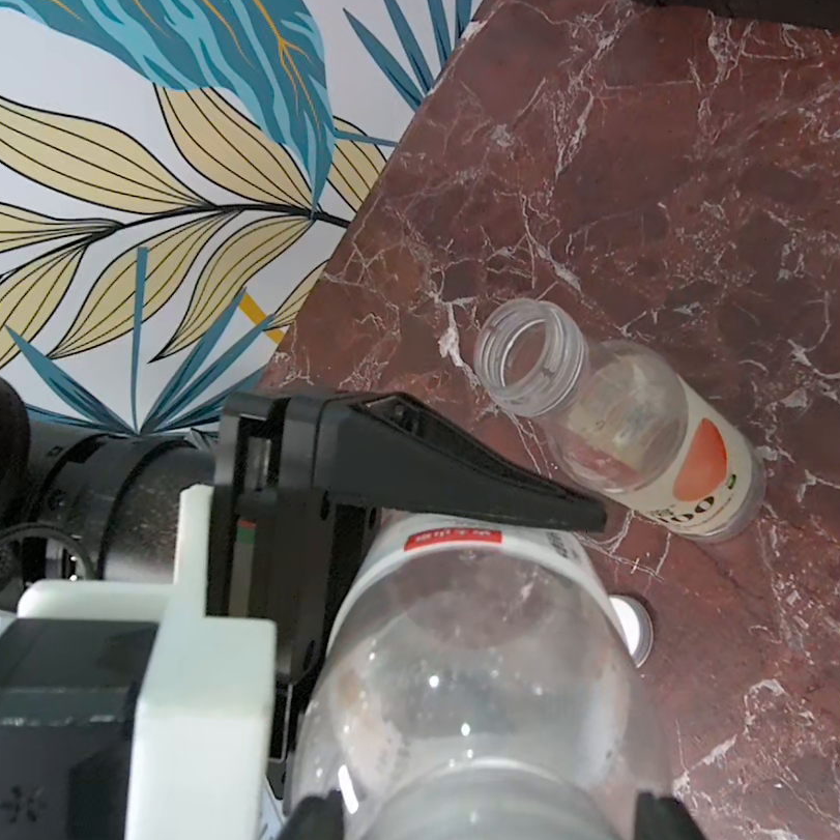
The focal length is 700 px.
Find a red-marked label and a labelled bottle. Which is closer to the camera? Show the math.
Red-marked label: at (447, 532), depth: about 15.9 cm
Labelled bottle: at (641, 441), depth: about 29.3 cm
Depths: 15.9 < 29.3
Closer to the camera: red-marked label
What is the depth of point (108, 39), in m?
0.585
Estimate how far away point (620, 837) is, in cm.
8.4
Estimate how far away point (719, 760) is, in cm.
35.9
